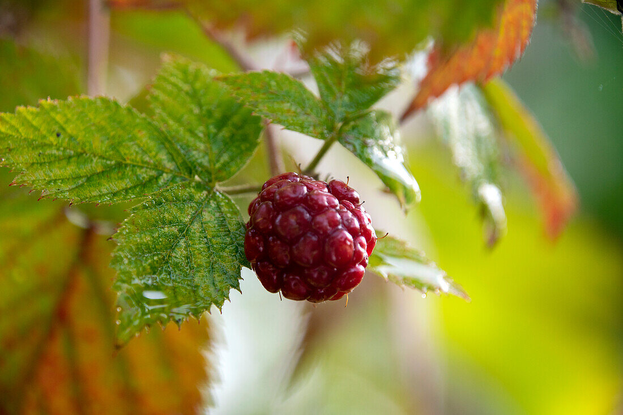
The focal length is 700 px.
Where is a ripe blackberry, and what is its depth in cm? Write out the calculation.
Pixel: (307, 237)
Endpoints: (259, 193), (359, 282)
Size in pixels = sqrt((359 - 259)**2 + (282 - 193)**2) = 134 px
Real size ~ 1.5 cm
Depth = focal length * real size / size in pixels = 700 * 1.5 / 134 = 7.8 cm
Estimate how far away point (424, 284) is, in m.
0.087
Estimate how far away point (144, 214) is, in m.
0.081
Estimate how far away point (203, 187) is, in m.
0.088
